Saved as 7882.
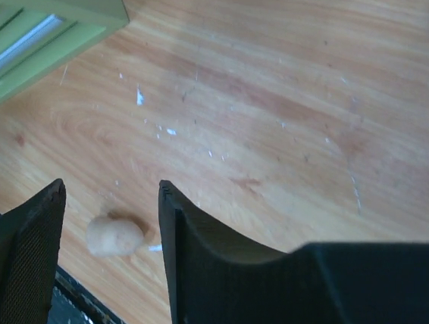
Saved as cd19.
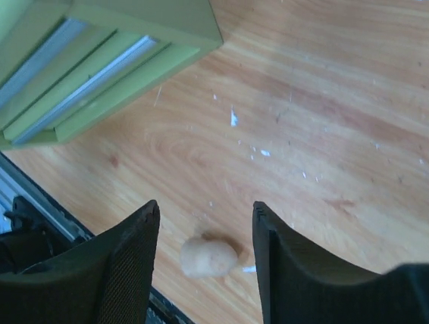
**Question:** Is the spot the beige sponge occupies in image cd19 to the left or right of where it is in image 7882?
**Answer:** right

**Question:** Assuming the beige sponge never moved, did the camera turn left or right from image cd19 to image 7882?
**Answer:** right

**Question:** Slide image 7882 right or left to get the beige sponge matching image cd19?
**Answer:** right

